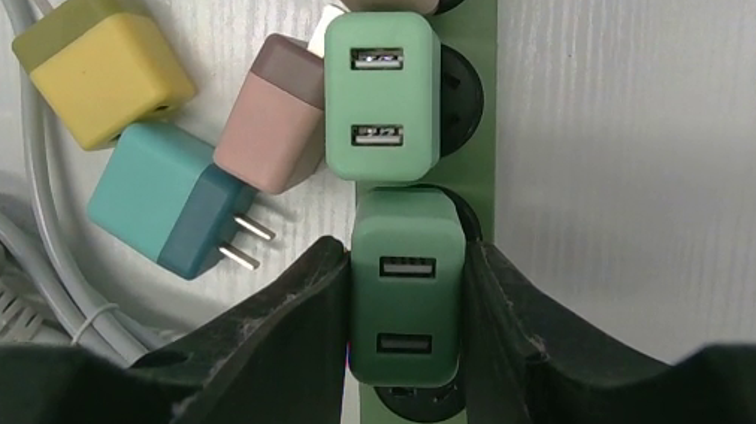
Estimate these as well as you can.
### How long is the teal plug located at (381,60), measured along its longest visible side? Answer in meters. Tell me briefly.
Along its longest axis, the teal plug located at (381,60) measures 0.039 m.

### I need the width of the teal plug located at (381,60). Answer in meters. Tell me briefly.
Width-wise, the teal plug located at (381,60) comes in at 0.027 m.

